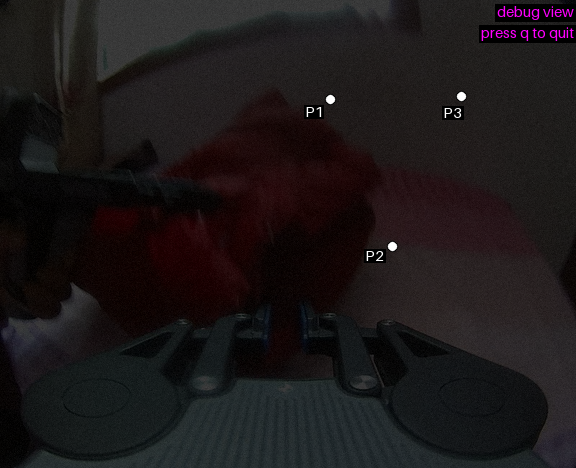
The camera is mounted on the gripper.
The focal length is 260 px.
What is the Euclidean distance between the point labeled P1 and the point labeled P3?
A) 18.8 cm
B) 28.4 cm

B) 28.4 cm

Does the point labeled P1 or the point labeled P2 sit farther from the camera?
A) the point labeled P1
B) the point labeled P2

A) the point labeled P1

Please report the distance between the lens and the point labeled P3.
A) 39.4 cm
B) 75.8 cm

A) 39.4 cm

